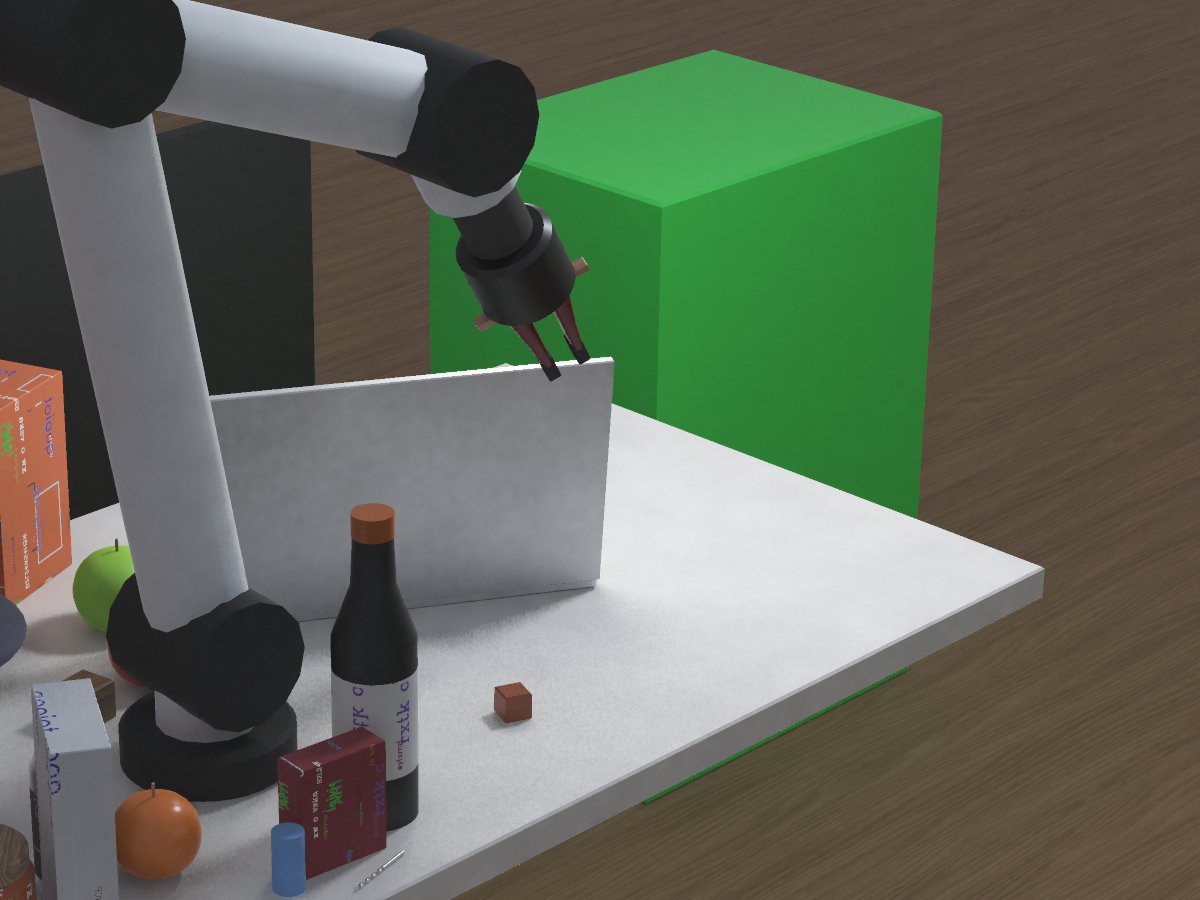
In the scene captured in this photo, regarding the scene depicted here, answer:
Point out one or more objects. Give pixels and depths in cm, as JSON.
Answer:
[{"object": "cube", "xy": [513, 702], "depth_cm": 237.3}, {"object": "bottle", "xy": [378, 659], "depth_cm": 217.5}]

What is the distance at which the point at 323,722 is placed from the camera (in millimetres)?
2374

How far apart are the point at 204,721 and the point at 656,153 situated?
1.316 meters

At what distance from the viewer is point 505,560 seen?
8.375ft

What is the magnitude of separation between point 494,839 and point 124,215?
506mm

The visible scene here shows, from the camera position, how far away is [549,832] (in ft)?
7.418

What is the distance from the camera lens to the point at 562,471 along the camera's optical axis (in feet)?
8.284

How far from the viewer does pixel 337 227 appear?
528.4 cm

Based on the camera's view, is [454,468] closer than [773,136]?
Yes

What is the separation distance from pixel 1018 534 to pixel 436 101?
7.125ft

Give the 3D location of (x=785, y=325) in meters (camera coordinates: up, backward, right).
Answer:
(0.135, -3.469, 0.201)

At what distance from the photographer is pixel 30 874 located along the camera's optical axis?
2.015 m

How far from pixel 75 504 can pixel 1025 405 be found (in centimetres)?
191.0

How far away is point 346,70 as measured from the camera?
2144 mm

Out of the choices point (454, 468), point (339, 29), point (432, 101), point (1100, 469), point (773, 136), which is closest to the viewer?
point (432, 101)

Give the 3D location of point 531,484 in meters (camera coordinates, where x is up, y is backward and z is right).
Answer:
(-0.027, -2.523, -0.054)

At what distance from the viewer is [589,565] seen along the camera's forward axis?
8.463 feet

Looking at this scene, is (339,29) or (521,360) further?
(339,29)
